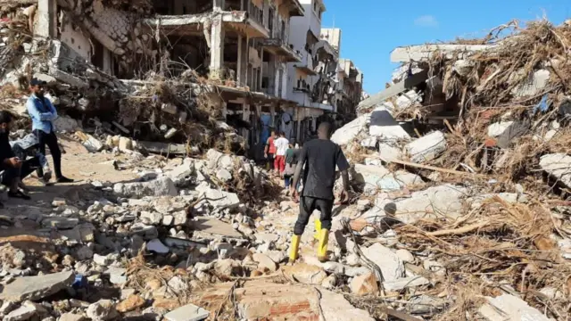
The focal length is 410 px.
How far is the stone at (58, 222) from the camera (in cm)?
423.8
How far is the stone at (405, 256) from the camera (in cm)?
470.7
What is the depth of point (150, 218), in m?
5.070
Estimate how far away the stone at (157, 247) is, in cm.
453.3
